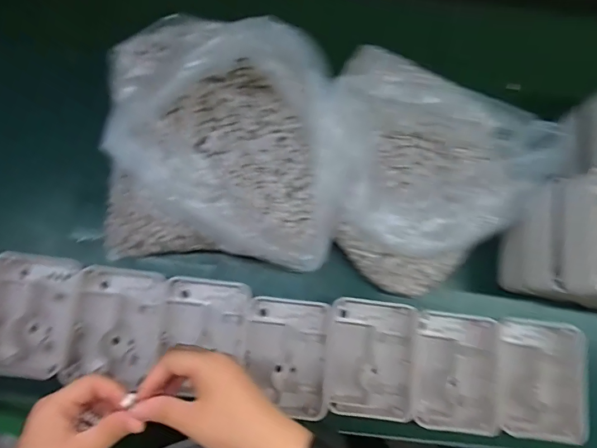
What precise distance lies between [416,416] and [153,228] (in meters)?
0.363

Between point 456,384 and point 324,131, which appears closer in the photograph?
point 324,131

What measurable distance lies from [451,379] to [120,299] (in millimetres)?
405

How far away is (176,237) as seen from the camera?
0.439 m

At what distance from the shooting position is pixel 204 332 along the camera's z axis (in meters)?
0.459

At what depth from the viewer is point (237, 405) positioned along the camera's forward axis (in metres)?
0.275

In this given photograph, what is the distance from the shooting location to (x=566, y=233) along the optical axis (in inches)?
17.52

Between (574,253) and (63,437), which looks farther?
(574,253)

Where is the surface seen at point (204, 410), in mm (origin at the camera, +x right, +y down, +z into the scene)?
(-67, 131, 275)

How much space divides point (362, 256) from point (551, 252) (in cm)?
20.2

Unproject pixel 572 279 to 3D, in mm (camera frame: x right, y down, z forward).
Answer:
(279, 57, 429)

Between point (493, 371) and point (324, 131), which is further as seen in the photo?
point (493, 371)

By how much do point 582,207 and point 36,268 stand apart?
61.6 cm

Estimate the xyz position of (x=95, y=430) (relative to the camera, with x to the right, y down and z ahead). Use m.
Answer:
(-0.147, 0.150, 0.279)

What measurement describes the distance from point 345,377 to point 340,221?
0.607 feet

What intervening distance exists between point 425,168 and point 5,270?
1.694 ft

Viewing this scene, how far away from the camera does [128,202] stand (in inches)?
16.58

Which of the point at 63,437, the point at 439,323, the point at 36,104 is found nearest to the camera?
the point at 63,437

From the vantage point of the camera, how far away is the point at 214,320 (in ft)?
1.522

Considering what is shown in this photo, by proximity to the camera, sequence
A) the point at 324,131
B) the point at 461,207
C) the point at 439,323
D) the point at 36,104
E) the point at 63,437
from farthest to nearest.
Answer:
the point at 36,104, the point at 439,323, the point at 461,207, the point at 324,131, the point at 63,437

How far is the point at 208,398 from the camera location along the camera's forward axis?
277 mm

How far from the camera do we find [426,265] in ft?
1.552

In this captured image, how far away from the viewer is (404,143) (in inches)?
20.43
